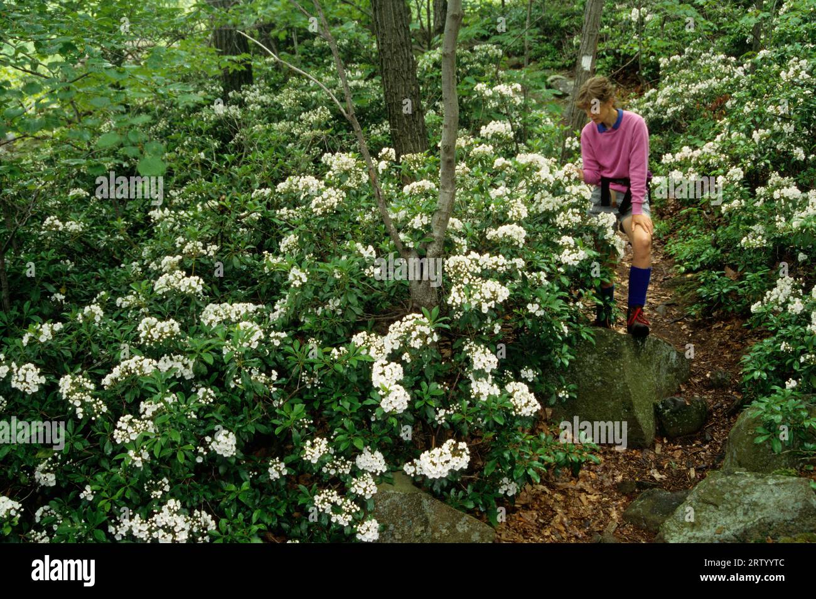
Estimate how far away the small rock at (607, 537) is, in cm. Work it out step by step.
Opposite edges: (590, 539), (619, 540)
Physical span: about 18.7 cm
Span in the image = sqrt((619 - 590)^2 + (540 - 539)^2) = 29 px
Focal length: about 580 px
Distance = focal length * physical span / span in the image = 580 * 18.7 / 29 = 374.0 cm
